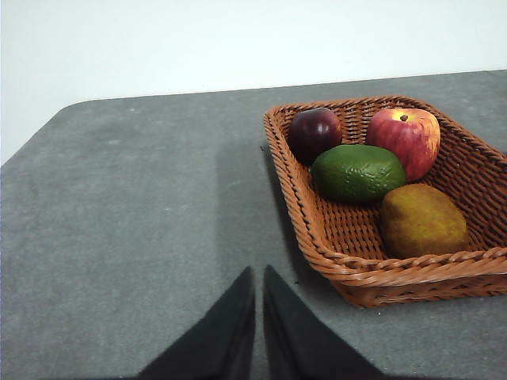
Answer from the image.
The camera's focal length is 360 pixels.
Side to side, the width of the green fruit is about 5.5 cm.
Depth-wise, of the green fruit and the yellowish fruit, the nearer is the yellowish fruit.
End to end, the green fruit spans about 8.5 cm.
